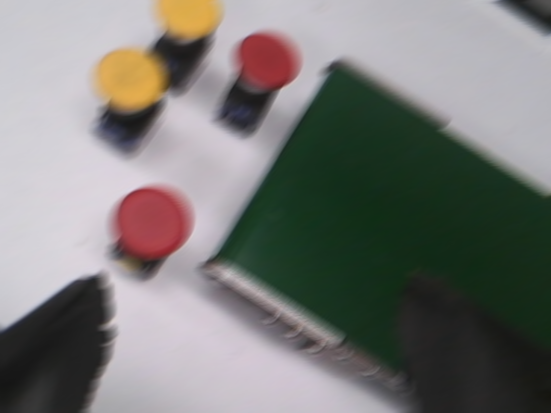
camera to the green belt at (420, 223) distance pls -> around 31.5 centimeters
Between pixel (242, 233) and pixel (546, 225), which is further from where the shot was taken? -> pixel (546, 225)
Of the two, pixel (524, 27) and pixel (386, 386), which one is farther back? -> pixel (524, 27)
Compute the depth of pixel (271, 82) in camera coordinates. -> around 31.0 centimeters
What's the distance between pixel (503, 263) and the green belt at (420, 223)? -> around 5.6 centimeters
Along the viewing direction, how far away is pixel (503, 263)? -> around 32.2 centimeters
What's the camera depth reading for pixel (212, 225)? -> around 35.4 centimeters
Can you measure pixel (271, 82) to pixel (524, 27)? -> around 29.5 centimeters
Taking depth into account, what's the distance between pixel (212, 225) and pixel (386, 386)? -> around 15.5 centimeters
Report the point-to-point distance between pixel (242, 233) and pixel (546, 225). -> around 19.1 centimeters
